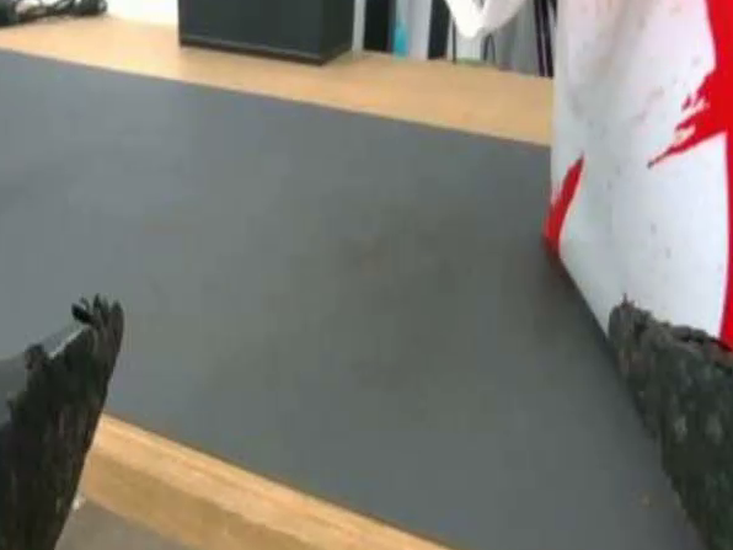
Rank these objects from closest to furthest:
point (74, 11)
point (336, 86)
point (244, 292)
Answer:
point (244, 292) → point (336, 86) → point (74, 11)

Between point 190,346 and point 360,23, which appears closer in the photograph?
point 190,346

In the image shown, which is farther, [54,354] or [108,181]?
[108,181]

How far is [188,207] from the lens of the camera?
394 millimetres

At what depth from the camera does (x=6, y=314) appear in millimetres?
286

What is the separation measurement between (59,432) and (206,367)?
17.4 cm

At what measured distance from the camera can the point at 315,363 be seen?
27.8 centimetres

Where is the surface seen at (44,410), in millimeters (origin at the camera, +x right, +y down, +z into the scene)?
(-52, 16, 92)

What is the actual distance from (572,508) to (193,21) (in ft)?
2.24

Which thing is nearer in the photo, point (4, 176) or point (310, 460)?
point (310, 460)

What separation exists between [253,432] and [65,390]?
145 millimetres

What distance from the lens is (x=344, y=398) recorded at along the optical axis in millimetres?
261

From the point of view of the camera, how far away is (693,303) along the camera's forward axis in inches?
8.28

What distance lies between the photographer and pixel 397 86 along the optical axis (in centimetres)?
67.2

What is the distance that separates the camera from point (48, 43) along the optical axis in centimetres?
73.8

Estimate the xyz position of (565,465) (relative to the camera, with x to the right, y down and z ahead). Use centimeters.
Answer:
(7.9, 5.7, 24.2)

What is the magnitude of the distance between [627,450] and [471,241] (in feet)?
0.52

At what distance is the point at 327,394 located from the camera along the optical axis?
262 millimetres

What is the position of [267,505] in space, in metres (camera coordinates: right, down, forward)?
(-0.037, 0.065, 0.219)

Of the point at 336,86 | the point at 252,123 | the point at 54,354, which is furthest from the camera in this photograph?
the point at 336,86

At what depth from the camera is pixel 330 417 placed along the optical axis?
25.1 centimetres

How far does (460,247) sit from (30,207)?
278mm

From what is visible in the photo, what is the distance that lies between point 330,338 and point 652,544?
0.495 ft
